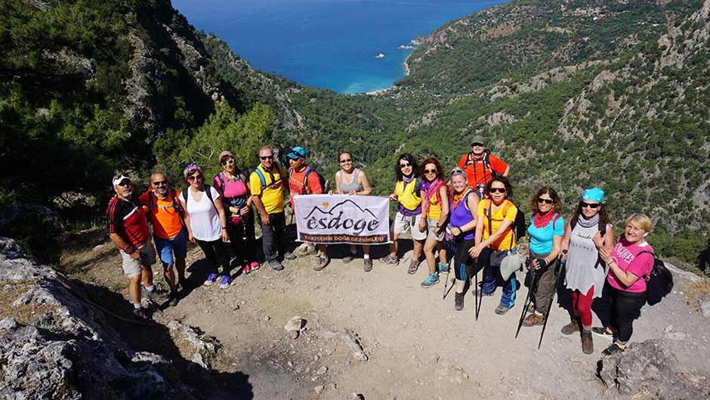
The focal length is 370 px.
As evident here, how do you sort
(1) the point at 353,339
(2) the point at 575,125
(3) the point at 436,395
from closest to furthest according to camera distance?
(3) the point at 436,395 → (1) the point at 353,339 → (2) the point at 575,125

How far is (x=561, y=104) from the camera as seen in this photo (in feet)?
243

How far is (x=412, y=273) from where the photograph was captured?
7.12 meters

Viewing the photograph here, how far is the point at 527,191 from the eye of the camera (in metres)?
46.8

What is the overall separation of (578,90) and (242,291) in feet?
278

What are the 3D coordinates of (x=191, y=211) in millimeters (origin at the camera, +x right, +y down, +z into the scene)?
(-2624, 182, 5977)

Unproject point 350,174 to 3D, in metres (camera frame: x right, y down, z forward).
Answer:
(-0.09, -0.47, 6.79)

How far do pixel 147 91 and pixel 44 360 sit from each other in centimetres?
2913

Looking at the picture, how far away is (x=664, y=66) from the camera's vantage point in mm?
54969

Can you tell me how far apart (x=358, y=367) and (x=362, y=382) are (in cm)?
25

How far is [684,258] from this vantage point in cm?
2097

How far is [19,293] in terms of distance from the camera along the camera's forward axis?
13.7 feet

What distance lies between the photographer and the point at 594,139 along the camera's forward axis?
59.0m

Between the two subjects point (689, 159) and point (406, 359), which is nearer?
point (406, 359)

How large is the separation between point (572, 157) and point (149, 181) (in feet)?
203

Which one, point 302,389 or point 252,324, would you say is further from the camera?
point 252,324

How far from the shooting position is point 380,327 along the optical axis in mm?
5902

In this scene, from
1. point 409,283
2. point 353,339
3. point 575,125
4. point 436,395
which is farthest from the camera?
point 575,125

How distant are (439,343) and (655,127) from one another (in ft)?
193

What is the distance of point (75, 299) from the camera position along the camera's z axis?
479 centimetres

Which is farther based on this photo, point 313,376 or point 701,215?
point 701,215

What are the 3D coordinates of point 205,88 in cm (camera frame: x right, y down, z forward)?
(-1800, -1339, 4494)

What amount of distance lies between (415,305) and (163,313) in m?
4.19
